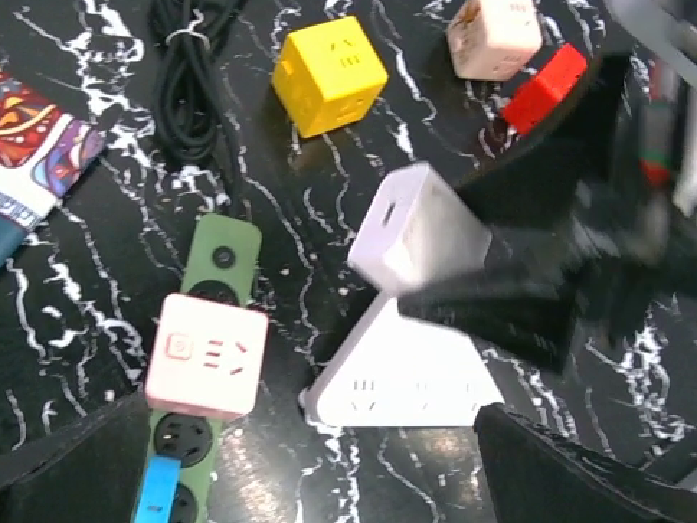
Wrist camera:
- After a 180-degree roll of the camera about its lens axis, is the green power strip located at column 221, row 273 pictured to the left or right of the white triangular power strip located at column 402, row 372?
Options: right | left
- right
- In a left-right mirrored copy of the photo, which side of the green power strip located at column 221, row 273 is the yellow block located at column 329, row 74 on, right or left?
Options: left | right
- left
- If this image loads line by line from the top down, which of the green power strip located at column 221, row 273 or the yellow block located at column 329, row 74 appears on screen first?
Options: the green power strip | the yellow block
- the yellow block
